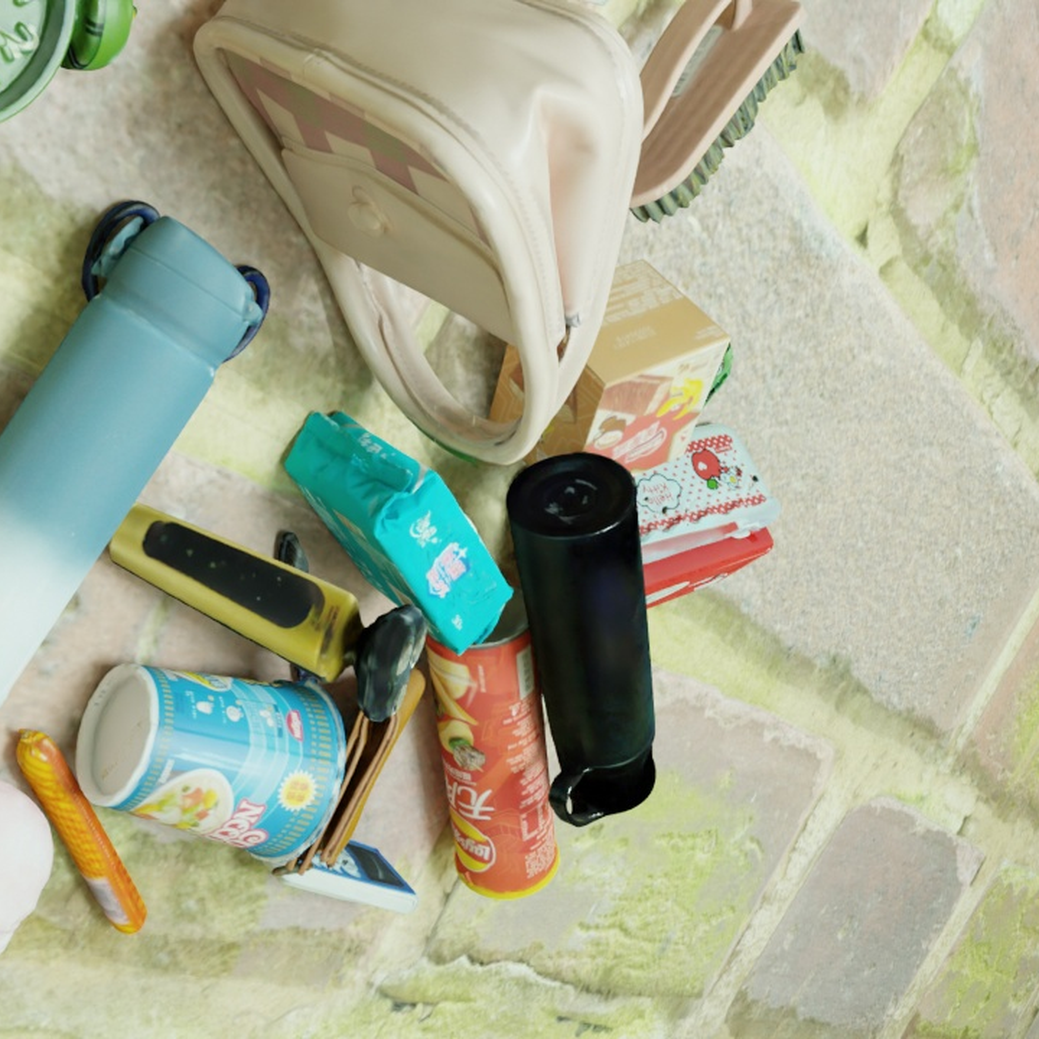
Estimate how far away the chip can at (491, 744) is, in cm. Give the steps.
Edge pixels: (507, 601), (548, 880)
Actual span parallel to the image plane ≈ 17.9 cm
Apparent span = sqrt((548 - 507)^2 + (880 - 601)^2) = 282 px
Focal length ≈ 1320 px
Distance from the camera = focal length * actual span / apparent span = 1320 * 17.9 / 282 = 83.8 cm
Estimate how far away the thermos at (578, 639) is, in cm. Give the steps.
Edge pixels: (564, 454), (616, 814)
Actual span parallel to the image plane ≈ 20.7 cm
Apparent span = sqrt((616 - 564)^2 + (814 - 454)^2) = 364 px
Distance from the camera = focal length * actual span / apparent span = 1320 * 20.7 / 364 = 75.1 cm
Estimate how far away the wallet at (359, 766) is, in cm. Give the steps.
Edge pixels: (413, 670), (313, 866)
Actual span parallel to the image plane ≈ 12.4 cm
Apparent span = sqrt((413 - 313)^2 + (866 - 670)^2) = 220 px
Distance from the camera = focal length * actual span / apparent span = 1320 * 12.4 / 220 = 74.4 cm
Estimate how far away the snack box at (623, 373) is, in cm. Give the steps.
Edge pixels: (525, 460), (714, 321)
Actual span parallel to the image plane ≈ 13.2 cm
Apparent span = sqrt((714 - 525)^2 + (460 - 321)^2) = 235 px
Distance from the camera = focal length * actual span / apparent span = 1320 * 13.2 / 235 = 74.1 cm
